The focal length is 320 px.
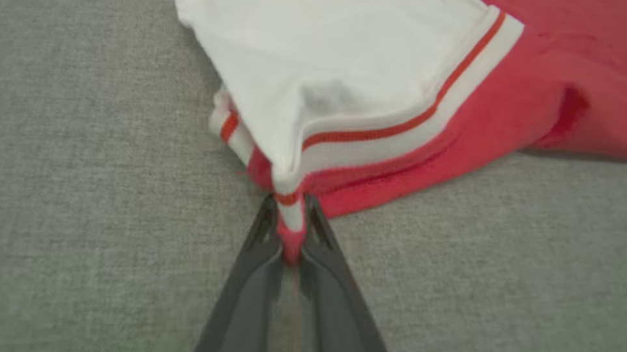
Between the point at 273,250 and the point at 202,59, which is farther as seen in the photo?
the point at 202,59

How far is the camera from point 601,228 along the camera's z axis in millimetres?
127

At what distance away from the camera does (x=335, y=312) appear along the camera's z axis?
0.220 ft

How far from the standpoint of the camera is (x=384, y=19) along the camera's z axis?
0.138 metres

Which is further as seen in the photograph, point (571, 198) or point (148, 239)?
point (571, 198)

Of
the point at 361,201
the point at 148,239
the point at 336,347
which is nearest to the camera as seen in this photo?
the point at 336,347

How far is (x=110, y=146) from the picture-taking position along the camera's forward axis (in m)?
0.098

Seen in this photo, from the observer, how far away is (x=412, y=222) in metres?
0.109

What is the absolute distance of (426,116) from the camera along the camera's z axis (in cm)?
11.6

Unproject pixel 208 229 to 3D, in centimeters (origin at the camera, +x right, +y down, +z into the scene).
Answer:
(-3.1, 1.6, 9.2)

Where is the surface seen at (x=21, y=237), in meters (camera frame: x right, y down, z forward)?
(-0.081, 0.017, 0.078)

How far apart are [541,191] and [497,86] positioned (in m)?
0.045

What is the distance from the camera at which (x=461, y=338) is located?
0.094m

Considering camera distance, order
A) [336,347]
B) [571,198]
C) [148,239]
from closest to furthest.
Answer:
[336,347], [148,239], [571,198]

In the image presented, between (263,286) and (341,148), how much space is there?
5.0 centimetres

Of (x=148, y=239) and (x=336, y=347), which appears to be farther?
(x=148, y=239)

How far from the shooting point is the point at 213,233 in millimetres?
92

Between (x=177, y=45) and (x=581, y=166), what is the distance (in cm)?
17.7

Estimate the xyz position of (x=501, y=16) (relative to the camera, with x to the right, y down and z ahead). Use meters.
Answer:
(0.086, -0.073, 0.154)

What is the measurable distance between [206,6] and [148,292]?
111 mm

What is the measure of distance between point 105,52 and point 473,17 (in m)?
0.162

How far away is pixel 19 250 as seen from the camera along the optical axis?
0.077m
